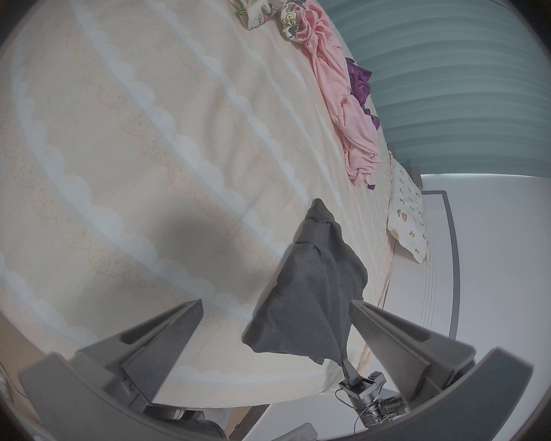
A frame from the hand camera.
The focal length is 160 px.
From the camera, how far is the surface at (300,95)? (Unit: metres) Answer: 0.209
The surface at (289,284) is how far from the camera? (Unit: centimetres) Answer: 15.5
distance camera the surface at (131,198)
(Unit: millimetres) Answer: 81
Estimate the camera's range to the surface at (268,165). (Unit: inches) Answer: 6.6
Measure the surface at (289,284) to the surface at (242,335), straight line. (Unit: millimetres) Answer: 72
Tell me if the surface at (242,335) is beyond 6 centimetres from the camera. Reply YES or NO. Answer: YES.
